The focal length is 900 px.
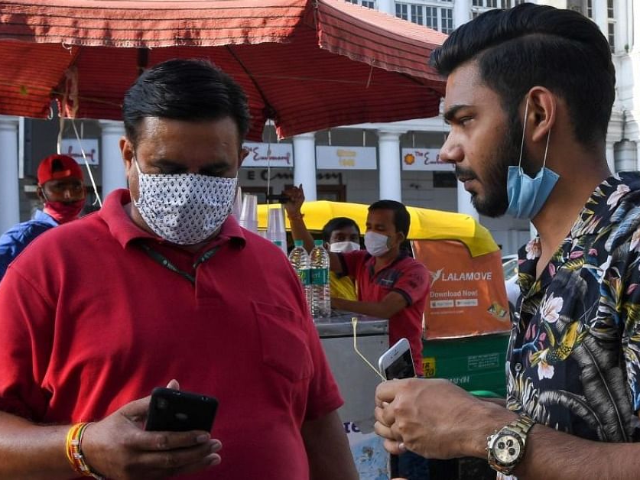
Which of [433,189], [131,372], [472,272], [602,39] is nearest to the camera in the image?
[602,39]

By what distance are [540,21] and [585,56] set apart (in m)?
0.11

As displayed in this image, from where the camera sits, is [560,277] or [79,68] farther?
[79,68]

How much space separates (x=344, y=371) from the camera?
4.01m

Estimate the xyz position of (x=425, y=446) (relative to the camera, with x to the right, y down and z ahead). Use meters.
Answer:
(0.17, 0.34, 1.47)

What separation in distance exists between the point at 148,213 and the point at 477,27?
2.84ft

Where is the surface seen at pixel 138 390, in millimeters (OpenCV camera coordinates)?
(-373, 310, 1870)

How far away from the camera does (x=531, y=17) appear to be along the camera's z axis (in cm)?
163

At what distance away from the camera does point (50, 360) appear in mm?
1872

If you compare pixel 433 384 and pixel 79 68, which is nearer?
pixel 433 384

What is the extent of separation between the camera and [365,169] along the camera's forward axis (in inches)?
997

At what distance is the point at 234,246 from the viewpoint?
2196mm

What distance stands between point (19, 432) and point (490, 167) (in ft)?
3.37

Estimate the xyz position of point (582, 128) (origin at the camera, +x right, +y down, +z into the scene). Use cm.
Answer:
(47, -20, 160)

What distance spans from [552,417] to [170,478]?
2.73 ft

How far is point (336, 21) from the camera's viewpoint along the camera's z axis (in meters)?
3.76

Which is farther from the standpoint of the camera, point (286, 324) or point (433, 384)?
point (286, 324)

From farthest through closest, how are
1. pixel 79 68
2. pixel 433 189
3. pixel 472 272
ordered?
pixel 433 189 > pixel 472 272 > pixel 79 68

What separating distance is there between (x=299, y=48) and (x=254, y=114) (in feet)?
4.28

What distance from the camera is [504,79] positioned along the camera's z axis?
162cm

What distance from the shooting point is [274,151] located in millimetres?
23223

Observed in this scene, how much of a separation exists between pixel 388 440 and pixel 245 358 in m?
0.52

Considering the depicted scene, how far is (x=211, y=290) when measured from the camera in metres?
2.02
